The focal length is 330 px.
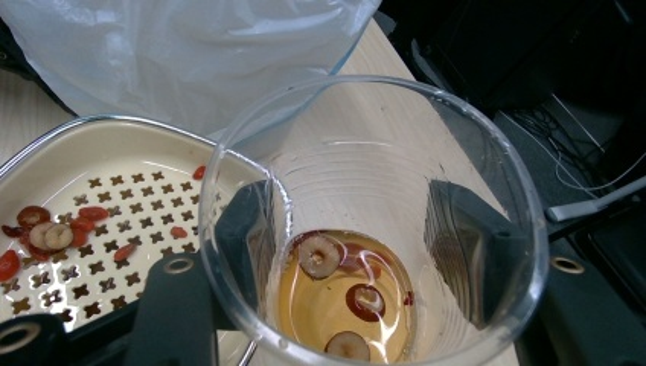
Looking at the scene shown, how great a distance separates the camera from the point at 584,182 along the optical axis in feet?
5.868

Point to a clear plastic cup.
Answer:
(374, 229)

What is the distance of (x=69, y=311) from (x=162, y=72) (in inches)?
5.32

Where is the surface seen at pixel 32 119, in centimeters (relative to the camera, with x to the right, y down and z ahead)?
(-26.9, -5.8, 30.5)

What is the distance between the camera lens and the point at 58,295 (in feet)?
0.516

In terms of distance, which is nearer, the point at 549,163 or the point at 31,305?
the point at 31,305

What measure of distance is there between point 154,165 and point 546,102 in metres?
2.465

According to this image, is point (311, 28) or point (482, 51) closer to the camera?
point (311, 28)

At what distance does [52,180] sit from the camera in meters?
0.177

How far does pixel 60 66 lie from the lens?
0.197m

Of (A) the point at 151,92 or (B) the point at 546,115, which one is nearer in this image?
(A) the point at 151,92

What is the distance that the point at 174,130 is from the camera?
0.199m

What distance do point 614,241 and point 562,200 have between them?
0.857 m

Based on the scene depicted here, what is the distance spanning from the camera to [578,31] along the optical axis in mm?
1355

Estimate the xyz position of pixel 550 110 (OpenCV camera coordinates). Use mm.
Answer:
(1446, -457, 2083)

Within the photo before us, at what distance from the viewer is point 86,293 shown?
161mm

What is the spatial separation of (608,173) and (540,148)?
1.203 ft

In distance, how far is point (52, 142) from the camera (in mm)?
172
